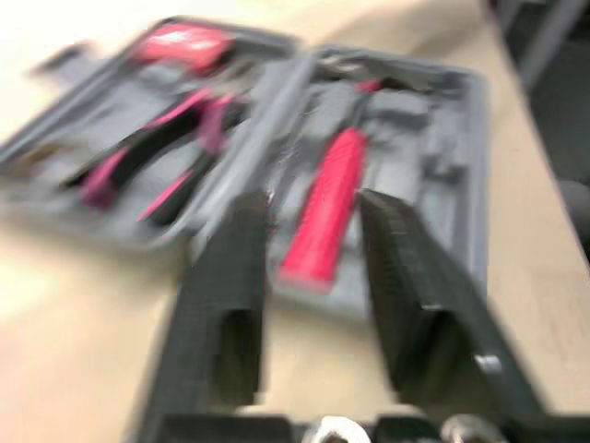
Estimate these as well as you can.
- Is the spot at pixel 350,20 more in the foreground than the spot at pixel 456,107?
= No.
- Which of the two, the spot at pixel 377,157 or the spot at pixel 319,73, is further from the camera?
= spot at pixel 319,73
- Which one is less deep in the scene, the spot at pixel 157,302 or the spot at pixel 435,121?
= spot at pixel 157,302
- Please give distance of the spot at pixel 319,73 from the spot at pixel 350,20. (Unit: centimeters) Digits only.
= 16.0
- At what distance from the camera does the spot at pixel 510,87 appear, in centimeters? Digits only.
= 30.0
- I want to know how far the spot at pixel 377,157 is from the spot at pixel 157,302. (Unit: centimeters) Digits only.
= 14.6
